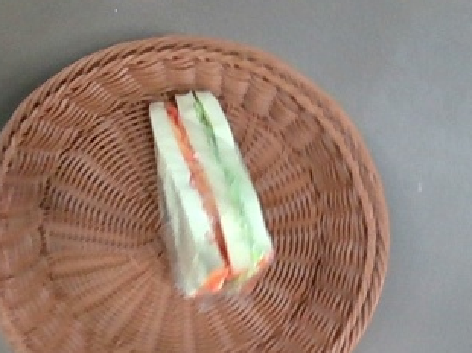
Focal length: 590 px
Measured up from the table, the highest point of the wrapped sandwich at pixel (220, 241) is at 12.9cm.
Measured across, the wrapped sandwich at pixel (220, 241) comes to 6.1cm.
